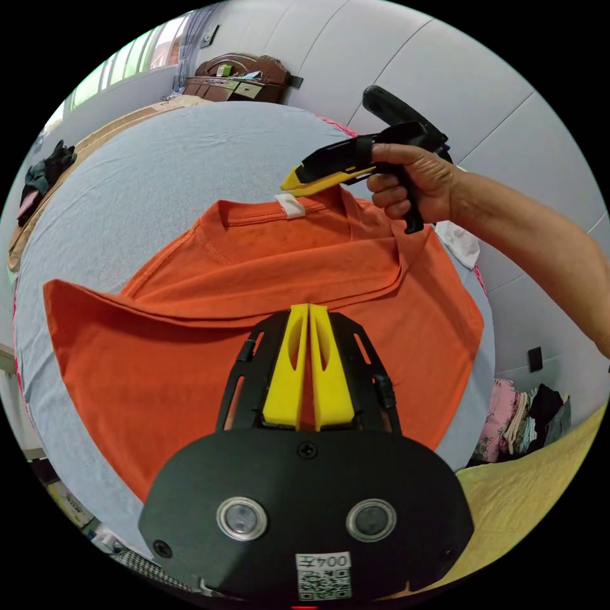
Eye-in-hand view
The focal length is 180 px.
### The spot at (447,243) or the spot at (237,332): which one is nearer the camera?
The spot at (237,332)

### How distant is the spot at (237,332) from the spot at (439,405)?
36.2 centimeters

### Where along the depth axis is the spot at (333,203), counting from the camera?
30.7 centimeters

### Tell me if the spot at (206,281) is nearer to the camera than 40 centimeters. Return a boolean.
True

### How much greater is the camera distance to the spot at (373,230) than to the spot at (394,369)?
8.9 centimeters

